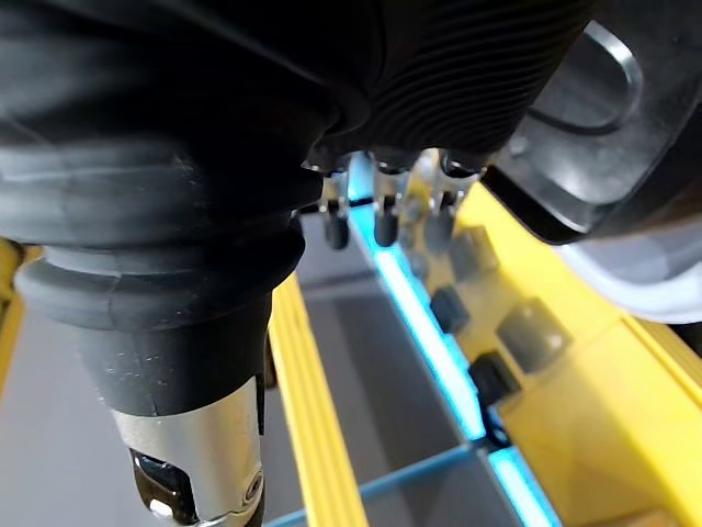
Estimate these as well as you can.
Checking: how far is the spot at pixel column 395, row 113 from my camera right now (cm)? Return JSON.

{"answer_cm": 8.1}

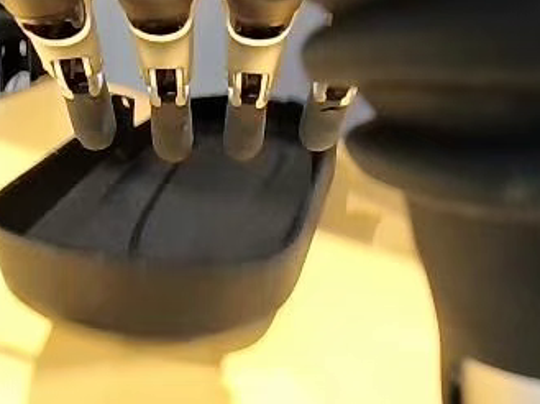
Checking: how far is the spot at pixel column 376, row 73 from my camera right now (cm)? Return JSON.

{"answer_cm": 6.5}

